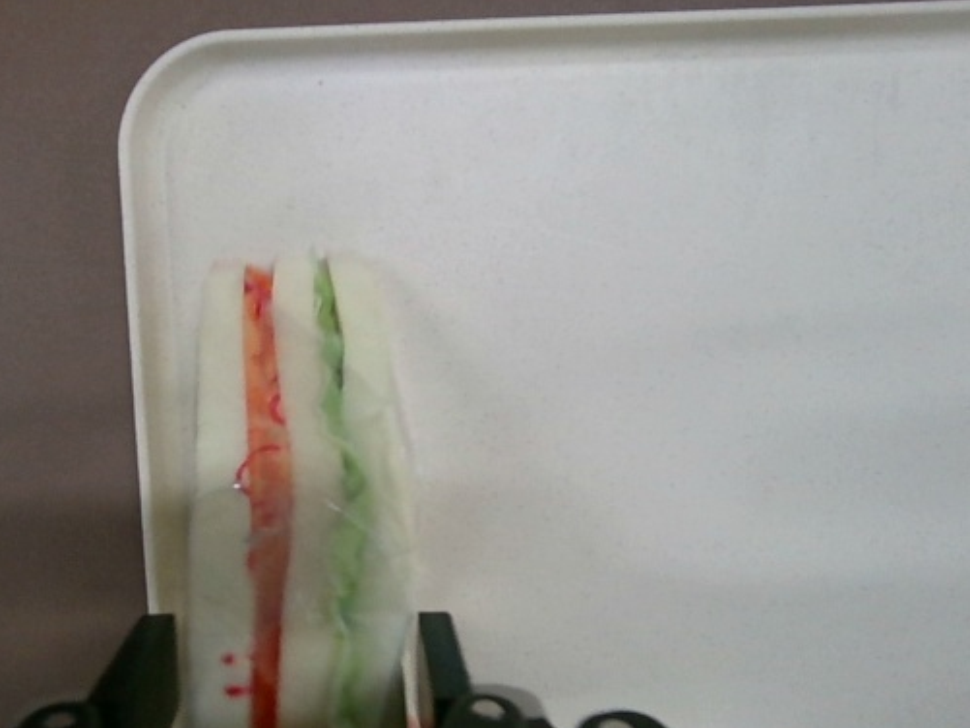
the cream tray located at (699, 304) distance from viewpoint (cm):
22.9
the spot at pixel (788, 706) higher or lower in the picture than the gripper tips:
lower
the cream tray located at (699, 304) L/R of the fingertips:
right
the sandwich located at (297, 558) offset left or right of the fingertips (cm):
0.9 left
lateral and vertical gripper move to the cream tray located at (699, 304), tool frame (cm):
10.6 right, 6.7 up
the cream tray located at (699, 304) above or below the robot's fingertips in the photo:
above
